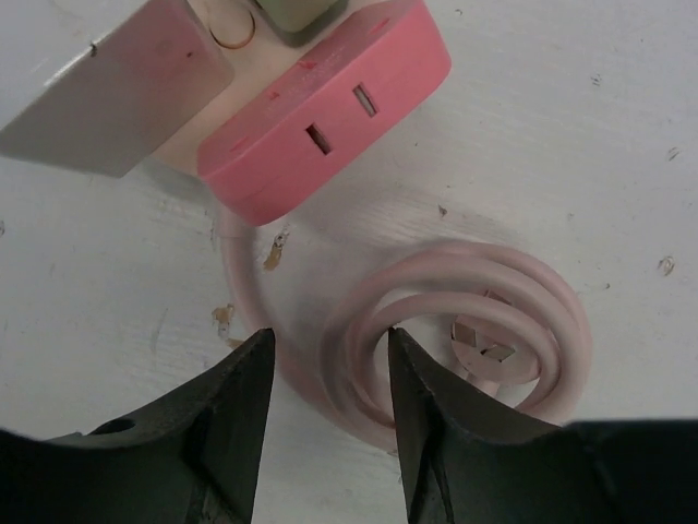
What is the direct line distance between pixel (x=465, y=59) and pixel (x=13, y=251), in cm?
19.6 cm
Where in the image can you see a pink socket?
(x=326, y=110)
